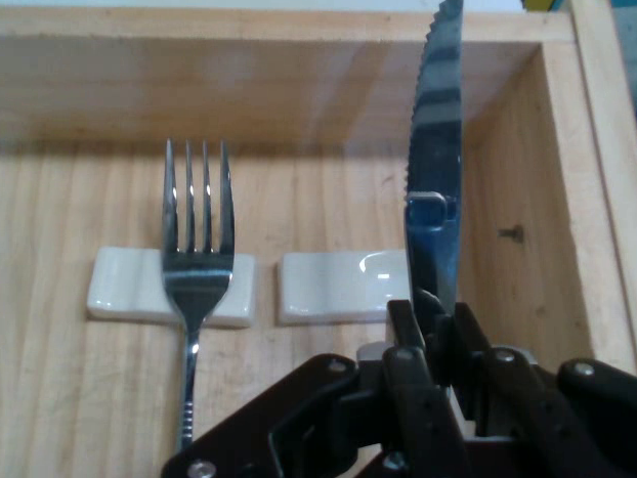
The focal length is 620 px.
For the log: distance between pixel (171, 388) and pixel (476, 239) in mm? Roughly 166 mm.
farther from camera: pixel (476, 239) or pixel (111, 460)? Pixel (476, 239).
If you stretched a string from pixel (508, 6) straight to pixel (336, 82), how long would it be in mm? Roughly 181 mm.
